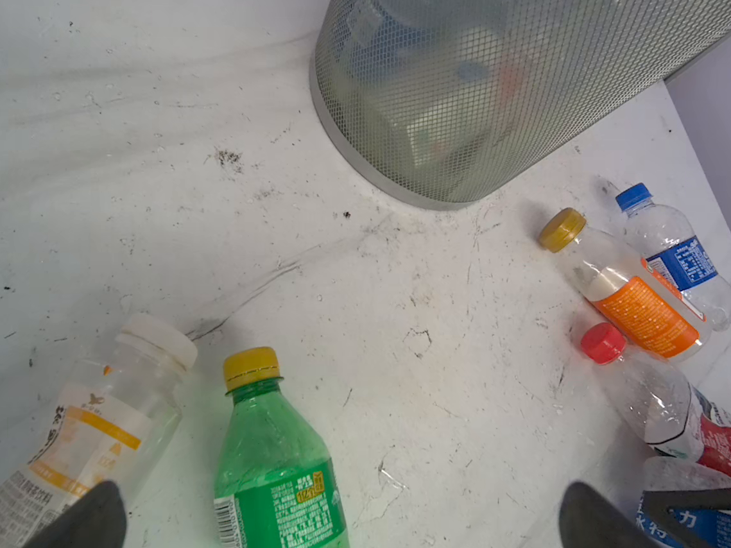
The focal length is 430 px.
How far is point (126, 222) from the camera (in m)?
0.277
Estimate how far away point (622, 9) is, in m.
0.209
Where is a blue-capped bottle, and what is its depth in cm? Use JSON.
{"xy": [659, 231], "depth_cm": 45.5}
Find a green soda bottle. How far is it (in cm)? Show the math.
Location: (278, 496)
Edge pixels: (218, 523), (339, 494)
Span in the image = √((339 − 218)² + (523 − 494)²) = 124 px
Physical span ≈ 5.8 cm
Depth = focal length × physical span / span in the image = 430 × 5.8 / 124 = 20.1 cm
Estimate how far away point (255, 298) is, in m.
0.293
